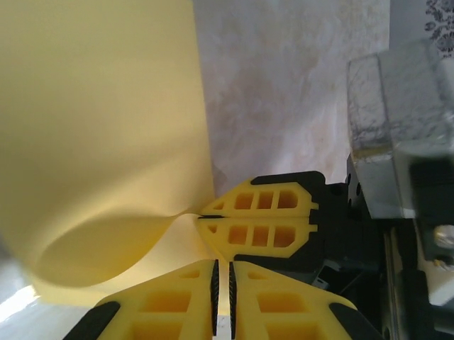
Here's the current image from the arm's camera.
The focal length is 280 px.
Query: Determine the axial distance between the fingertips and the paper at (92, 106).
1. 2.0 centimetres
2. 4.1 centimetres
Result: 2
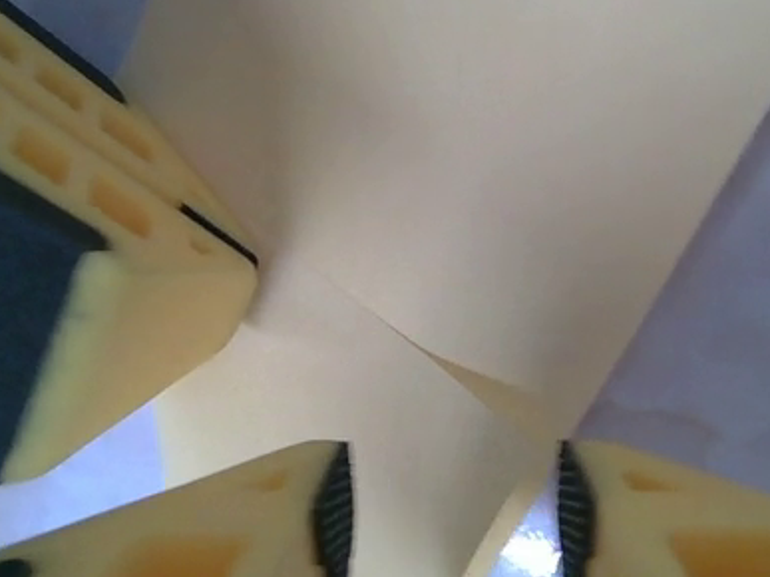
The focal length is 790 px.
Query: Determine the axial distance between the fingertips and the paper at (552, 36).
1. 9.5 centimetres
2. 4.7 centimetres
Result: 2
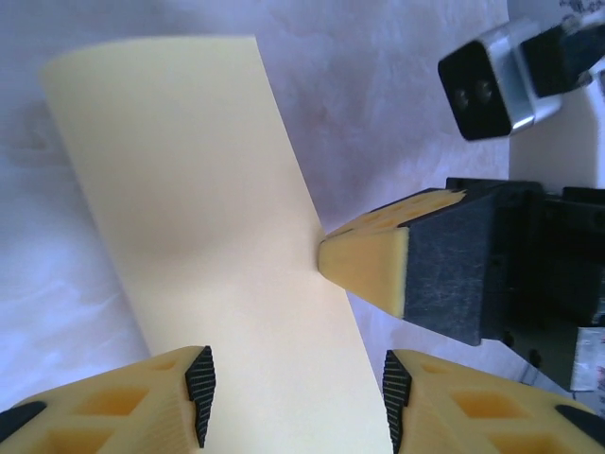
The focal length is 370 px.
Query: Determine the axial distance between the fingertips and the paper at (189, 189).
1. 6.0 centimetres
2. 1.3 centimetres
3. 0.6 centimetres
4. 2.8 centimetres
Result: 1
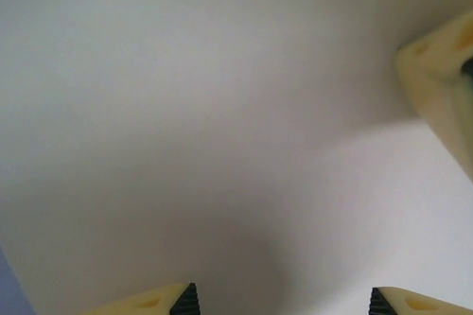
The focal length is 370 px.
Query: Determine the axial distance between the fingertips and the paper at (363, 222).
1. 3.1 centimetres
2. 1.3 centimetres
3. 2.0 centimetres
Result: 1
